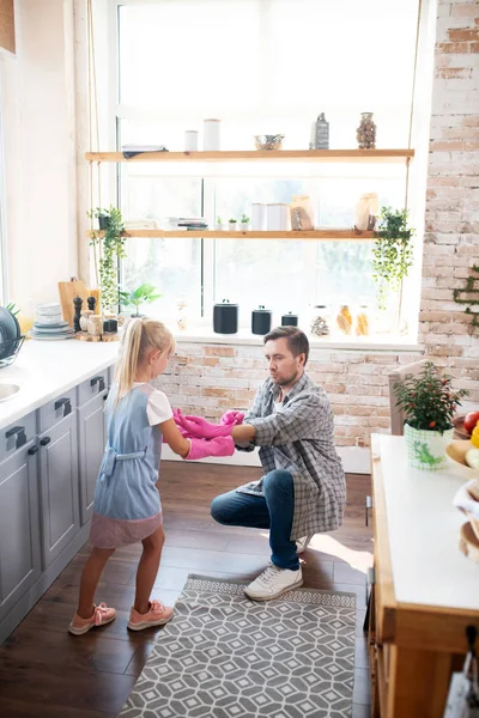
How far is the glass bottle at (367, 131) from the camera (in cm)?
401.2
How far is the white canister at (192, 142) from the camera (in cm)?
418.4
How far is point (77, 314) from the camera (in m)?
3.87
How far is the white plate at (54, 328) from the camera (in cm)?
375.2
